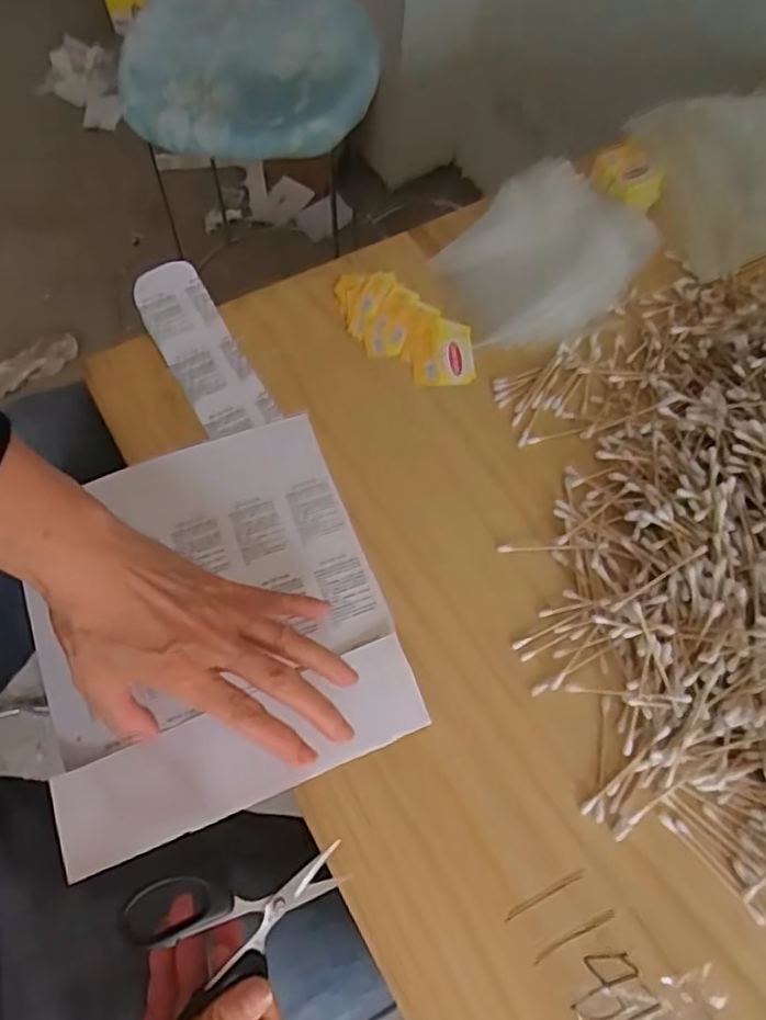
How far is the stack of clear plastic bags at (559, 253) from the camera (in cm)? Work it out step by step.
Edge pixels: (615, 201), (477, 345)
Real span ~ 16.1 cm
Apparent span = sqrt((615 - 477)**2 + (345 - 201)**2) = 199 px
Focal length ~ 690 px
Distance from the camera = focal length * real span / apparent span = 690 * 16.1 / 199 = 55.8 cm
